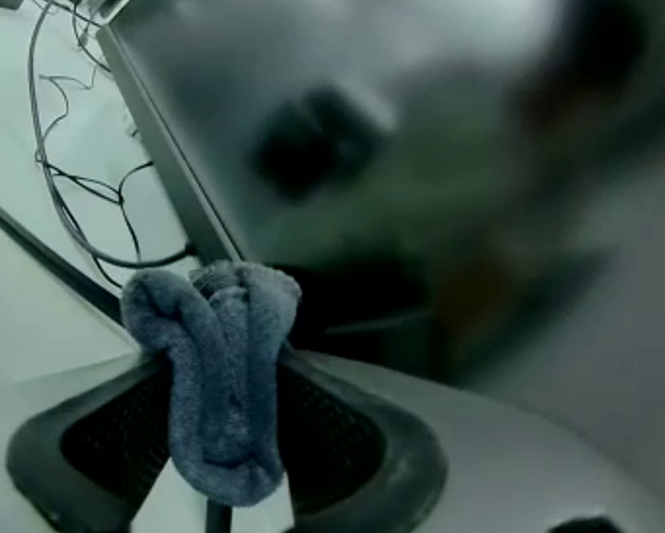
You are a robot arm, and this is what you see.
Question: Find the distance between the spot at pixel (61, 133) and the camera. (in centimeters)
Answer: 19.2 centimeters.

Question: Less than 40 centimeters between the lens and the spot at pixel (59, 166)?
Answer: Yes.

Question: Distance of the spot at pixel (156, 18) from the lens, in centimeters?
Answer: 13.5 centimeters.

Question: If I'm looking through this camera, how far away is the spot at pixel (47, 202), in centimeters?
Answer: 15.2 centimeters.

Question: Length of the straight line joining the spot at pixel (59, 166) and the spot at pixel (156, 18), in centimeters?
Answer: 16.3 centimeters.

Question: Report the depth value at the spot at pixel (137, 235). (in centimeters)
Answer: 23.0 centimeters.

